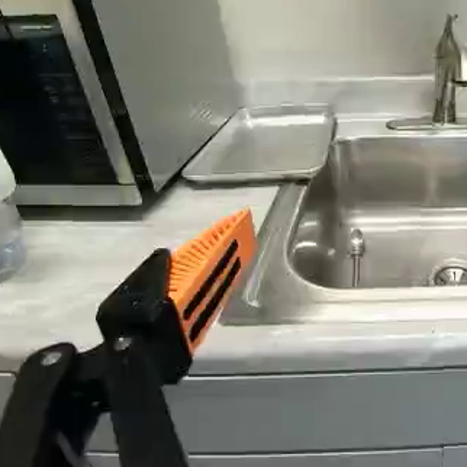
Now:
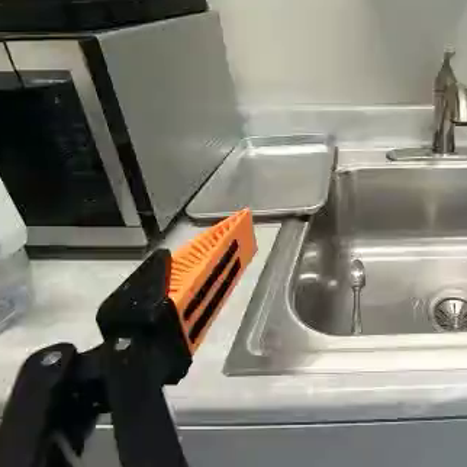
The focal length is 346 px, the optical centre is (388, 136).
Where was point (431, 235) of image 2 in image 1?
[431, 204]
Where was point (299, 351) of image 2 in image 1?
[297, 302]
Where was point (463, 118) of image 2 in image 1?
[465, 78]
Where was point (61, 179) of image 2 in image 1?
[52, 133]
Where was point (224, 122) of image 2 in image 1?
[220, 90]
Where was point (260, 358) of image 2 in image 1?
[257, 309]
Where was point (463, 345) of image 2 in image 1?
[464, 298]
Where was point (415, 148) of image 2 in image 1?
[415, 118]
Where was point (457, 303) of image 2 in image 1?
[457, 271]
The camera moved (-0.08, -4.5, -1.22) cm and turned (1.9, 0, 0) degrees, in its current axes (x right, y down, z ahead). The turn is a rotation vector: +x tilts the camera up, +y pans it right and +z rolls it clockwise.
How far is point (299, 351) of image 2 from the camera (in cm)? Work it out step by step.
Same point in image 1: (297, 302)
Lens distortion: small
Without the rotation = (297, 302) rotated by (-1.9, 0, 0) degrees = (295, 316)
Disparity in y = 316 - 351 = -35 px
Pixels from centre = 316 - 136 = 180 px
Depth = (focal length * move down - pixels from centre * move ahead) / disparity = (346 * (-4.5) - 180 * (-1.22)) / (-35) = (-1557 - (-219.6)) / (-35) = -1337.4 / (-35) = 38.2 cm
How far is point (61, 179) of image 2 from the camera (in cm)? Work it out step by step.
Same point in image 1: (52, 133)
Lens distortion: too large to triangulate
Depth by eye ≈ 44.7 cm
